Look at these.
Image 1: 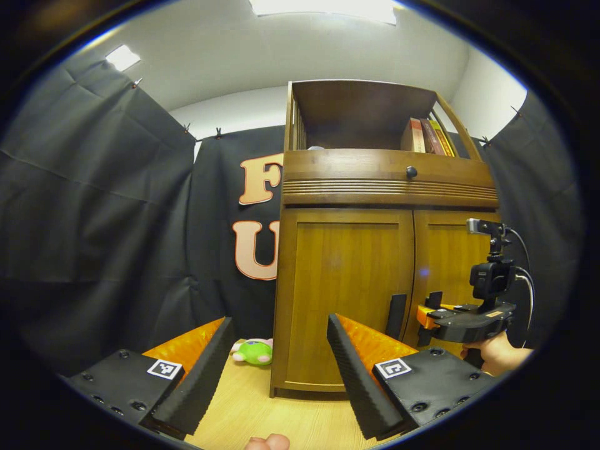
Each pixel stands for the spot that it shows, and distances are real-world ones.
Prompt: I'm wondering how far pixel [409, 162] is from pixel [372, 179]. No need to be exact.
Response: 111 mm

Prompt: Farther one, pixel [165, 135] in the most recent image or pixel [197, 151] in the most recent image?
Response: pixel [197, 151] in the most recent image

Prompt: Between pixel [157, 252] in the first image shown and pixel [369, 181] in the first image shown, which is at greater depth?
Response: pixel [157, 252] in the first image shown

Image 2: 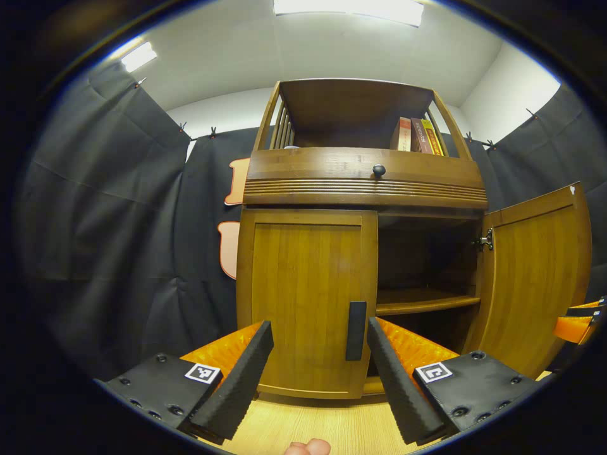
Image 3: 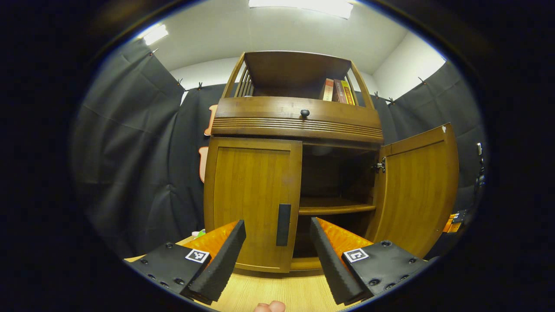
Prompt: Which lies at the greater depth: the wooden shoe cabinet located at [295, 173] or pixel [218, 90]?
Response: pixel [218, 90]

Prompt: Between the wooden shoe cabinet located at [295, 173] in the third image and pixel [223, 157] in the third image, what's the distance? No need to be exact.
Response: 207 mm

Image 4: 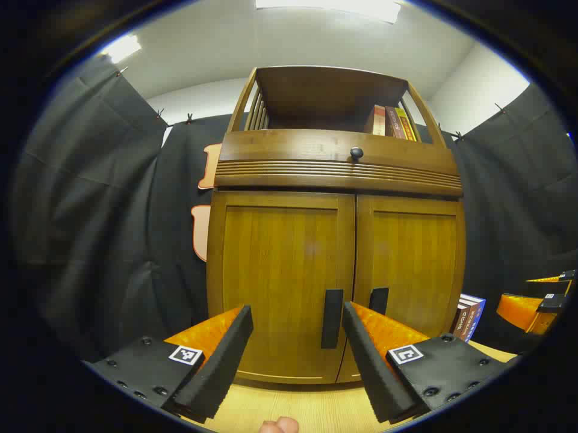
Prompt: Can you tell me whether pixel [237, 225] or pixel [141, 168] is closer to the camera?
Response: pixel [237, 225]

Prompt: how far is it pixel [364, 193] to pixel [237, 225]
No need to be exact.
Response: 246 mm

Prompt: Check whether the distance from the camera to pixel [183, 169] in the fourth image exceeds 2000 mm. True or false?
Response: false

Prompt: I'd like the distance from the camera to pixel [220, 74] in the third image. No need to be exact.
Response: 1509 mm

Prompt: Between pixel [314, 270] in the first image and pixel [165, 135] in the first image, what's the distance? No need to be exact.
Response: 998 mm

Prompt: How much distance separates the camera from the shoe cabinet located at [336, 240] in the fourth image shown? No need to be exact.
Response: 333 mm

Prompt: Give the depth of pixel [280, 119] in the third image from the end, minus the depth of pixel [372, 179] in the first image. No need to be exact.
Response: 233 mm

